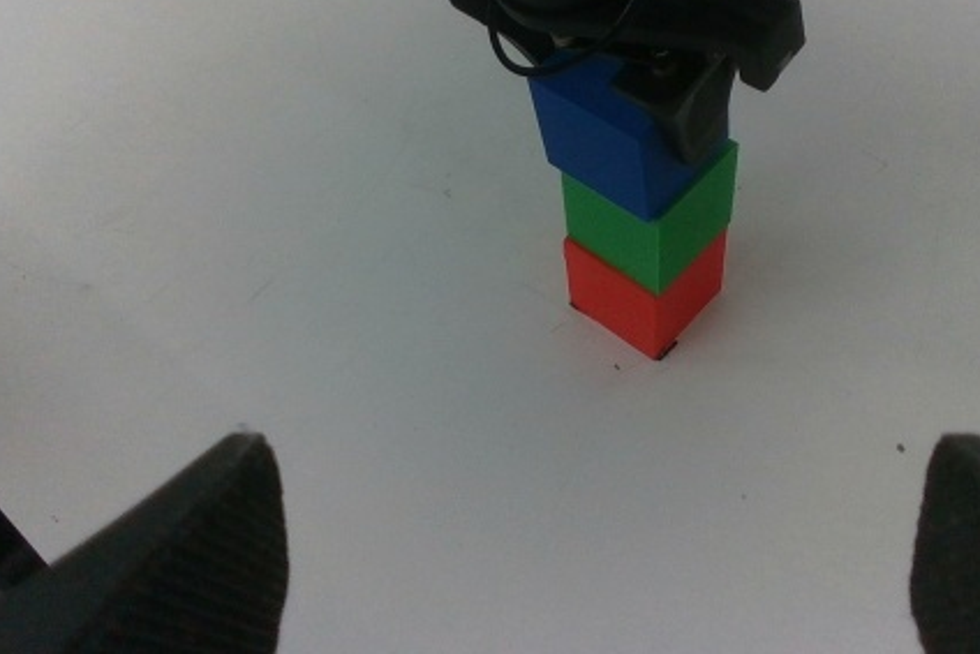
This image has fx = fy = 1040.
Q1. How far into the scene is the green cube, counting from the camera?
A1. roughly 39.8 centimetres

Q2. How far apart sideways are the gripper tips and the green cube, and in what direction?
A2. 3.2 centimetres right

